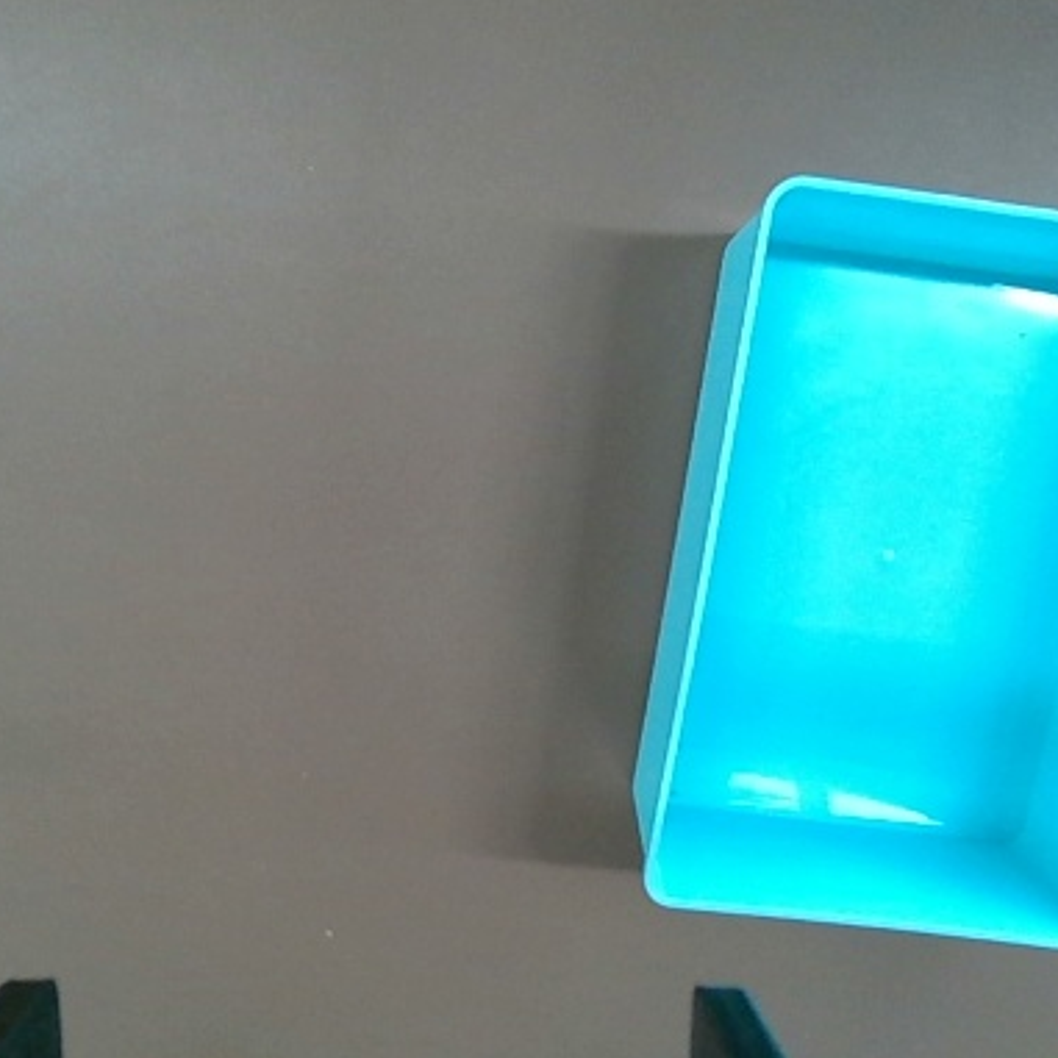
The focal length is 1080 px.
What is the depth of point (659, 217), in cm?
52.2
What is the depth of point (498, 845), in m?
0.60
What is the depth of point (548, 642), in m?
0.57
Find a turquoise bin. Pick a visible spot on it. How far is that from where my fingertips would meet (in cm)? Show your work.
Where the fingertips would meet: at (385, 1012), depth ≈ 16.4 cm
Turquoise bin: at (995, 442), depth ≈ 54.3 cm
Ahead = object depth - fingertip depth = 54.3 - 16.4 = 37.9 cm
Right of the fingertips ≈ 28.5 cm
Down from the fingertips ≈ -15.0 cm
Straight-line distance = sqrt(ahead^2 + right^2 + down^2) = sqrt(37.9^2 + 28.5^2 + (-15.0)^2) = 49.7 cm
